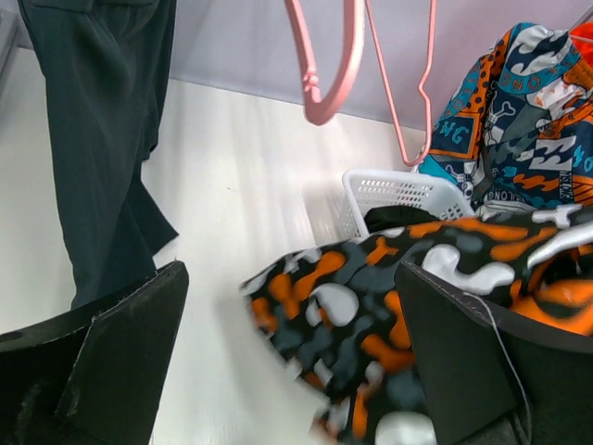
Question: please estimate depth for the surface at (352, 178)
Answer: 58.7 cm.

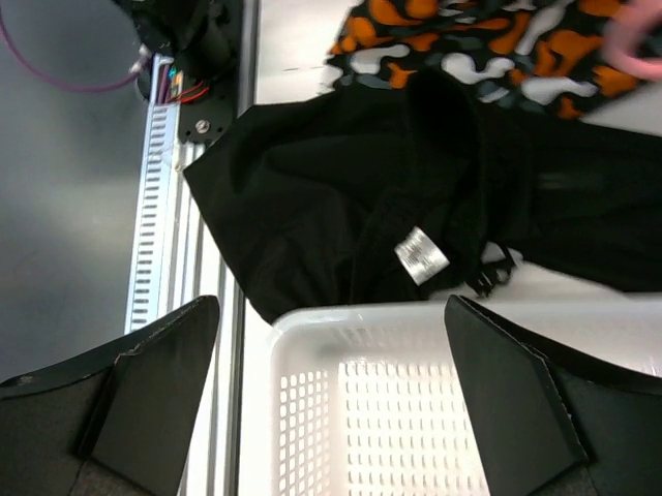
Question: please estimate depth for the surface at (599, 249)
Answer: 34.9 cm.

